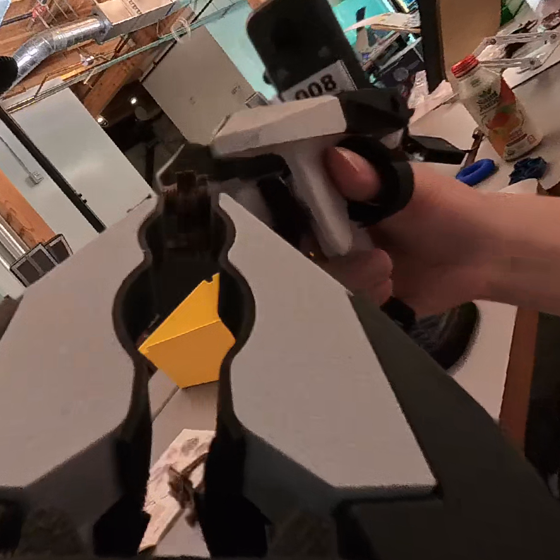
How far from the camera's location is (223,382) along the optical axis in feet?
0.261

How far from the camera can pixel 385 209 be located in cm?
22.9

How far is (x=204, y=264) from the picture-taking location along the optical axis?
57.71 inches

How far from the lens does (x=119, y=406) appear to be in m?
0.073

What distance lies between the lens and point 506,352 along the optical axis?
1.540 ft

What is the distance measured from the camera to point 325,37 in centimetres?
27.1

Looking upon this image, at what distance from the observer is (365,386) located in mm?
82

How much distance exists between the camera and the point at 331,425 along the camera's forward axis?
7.5cm

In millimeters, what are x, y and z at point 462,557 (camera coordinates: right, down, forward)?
(19, 31, 64)

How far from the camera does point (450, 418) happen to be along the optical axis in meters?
0.079
